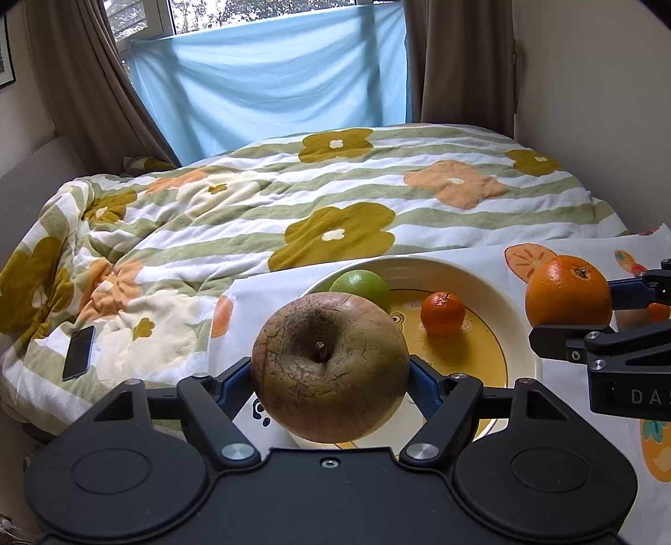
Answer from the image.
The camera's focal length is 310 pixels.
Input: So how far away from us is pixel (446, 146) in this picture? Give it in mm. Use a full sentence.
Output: The distance from the camera to pixel (446, 146) is 932 mm.
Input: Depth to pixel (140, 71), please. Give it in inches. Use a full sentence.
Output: Pixel (140, 71) has a depth from the camera of 38.6 in.
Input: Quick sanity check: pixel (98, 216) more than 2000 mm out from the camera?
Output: no
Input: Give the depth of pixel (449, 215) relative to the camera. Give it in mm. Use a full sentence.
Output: Seen from the camera, pixel (449, 215) lies at a depth of 667 mm.
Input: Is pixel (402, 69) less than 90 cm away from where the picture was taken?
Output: no
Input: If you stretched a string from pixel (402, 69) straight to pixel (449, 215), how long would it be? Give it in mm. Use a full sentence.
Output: Pixel (449, 215) lies at a distance from pixel (402, 69) of about 1026 mm.
